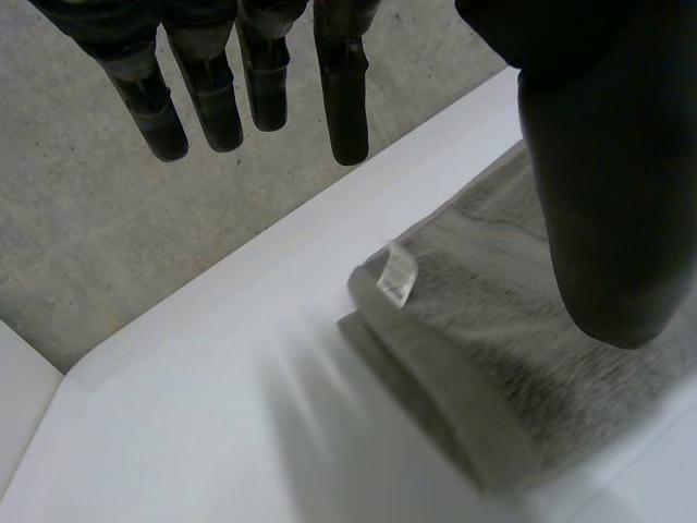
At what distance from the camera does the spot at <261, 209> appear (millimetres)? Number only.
620
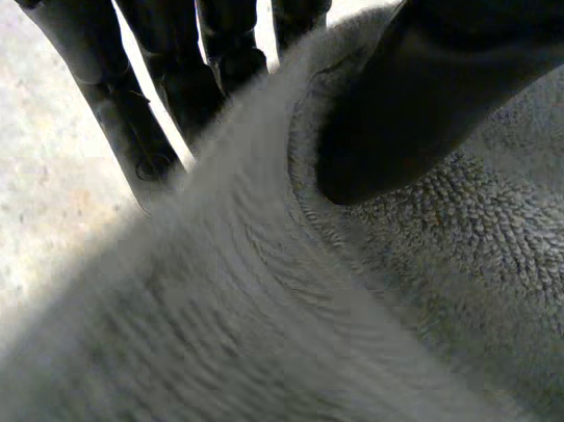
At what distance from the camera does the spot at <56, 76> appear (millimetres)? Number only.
710
